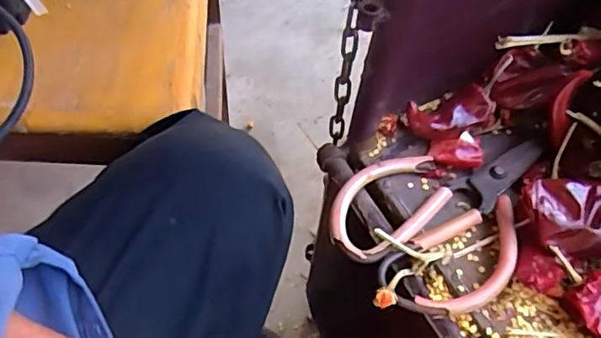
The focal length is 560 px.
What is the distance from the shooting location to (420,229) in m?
0.34

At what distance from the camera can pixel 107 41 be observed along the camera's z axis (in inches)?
16.17

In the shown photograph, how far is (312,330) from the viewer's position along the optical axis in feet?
2.45

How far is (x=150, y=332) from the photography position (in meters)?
0.31

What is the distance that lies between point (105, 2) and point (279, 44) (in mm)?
650

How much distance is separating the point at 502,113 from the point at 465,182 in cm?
7.0

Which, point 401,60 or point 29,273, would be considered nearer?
point 29,273

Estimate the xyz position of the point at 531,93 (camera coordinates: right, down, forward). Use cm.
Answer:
(15.9, -5.2, 38.3)

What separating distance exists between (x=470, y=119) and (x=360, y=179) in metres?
0.09

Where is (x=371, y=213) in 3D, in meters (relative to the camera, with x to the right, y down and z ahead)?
(0.046, 0.029, 0.360)

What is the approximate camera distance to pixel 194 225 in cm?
29.7

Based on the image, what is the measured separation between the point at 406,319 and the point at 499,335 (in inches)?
13.94

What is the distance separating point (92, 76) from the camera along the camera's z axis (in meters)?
0.39

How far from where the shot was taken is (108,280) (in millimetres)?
288

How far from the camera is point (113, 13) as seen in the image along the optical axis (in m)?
0.43

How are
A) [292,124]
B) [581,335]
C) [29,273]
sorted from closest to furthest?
[29,273] → [581,335] → [292,124]

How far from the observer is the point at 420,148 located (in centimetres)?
38.2

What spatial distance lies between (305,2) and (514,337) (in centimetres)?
93.2

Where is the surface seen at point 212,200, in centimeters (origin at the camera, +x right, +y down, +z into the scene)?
(-4.7, 1.7, 29.9)

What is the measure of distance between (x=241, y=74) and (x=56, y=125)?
0.63 meters

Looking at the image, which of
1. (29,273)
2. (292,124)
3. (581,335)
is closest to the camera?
(29,273)

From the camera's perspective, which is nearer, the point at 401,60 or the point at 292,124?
the point at 401,60
